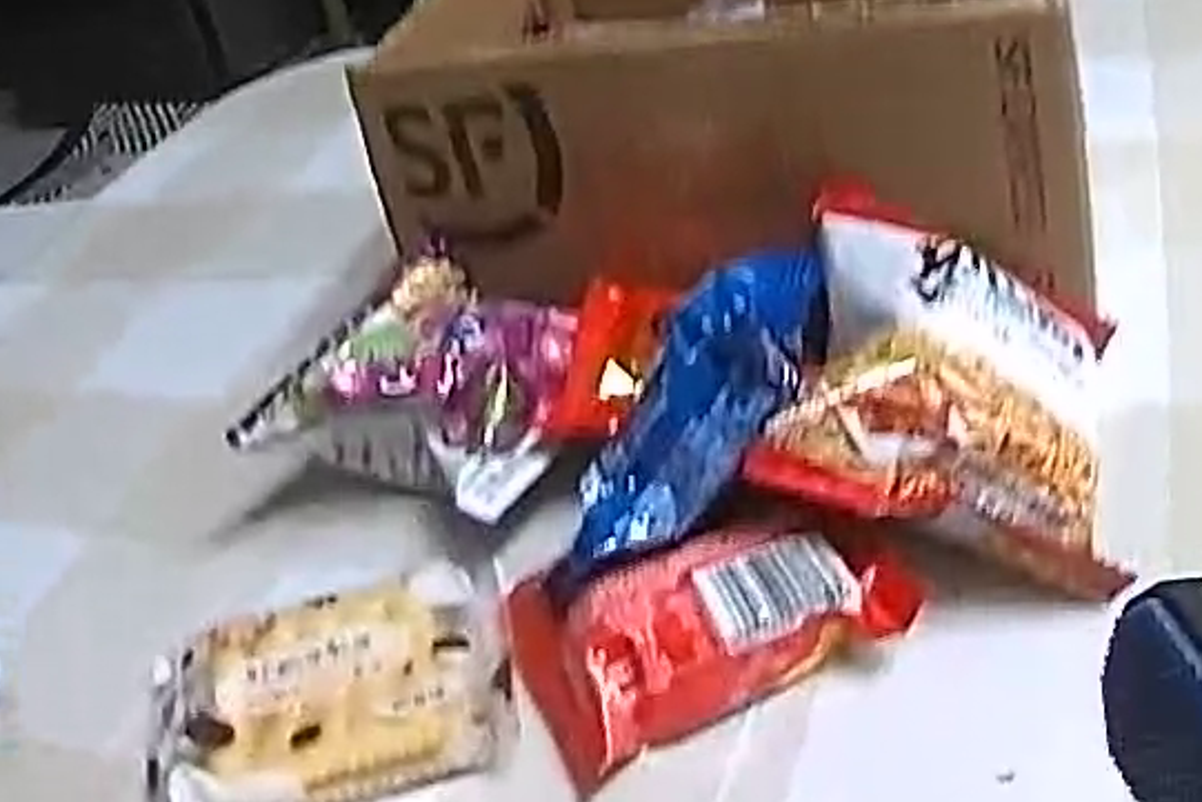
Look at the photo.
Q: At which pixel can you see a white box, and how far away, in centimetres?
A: Not visible.
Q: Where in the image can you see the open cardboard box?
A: [772, 96]
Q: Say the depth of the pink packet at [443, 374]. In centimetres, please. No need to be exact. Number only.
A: 34
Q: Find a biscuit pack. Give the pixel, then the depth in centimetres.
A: [327, 709], 28 centimeters
